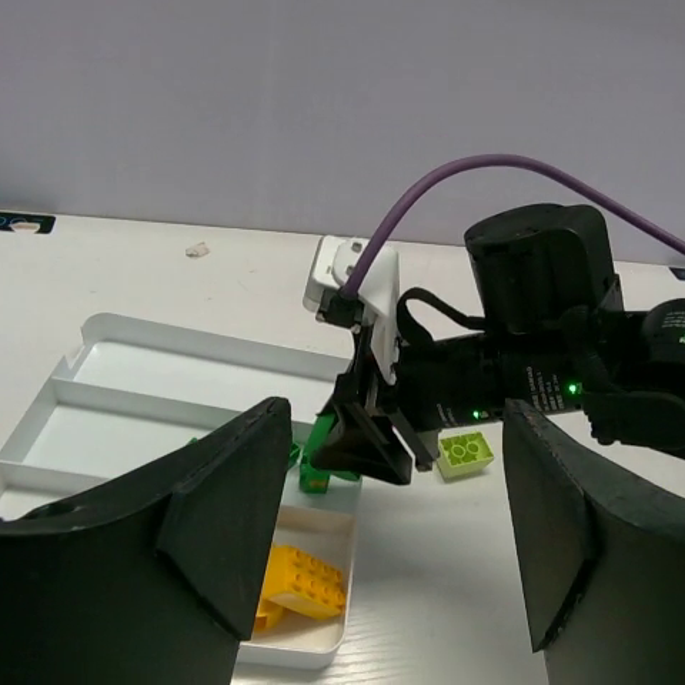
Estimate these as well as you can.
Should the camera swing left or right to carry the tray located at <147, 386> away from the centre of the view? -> right
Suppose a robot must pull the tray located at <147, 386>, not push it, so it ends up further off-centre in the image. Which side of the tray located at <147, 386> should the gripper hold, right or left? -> left
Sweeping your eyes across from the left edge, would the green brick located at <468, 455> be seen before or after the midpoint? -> after
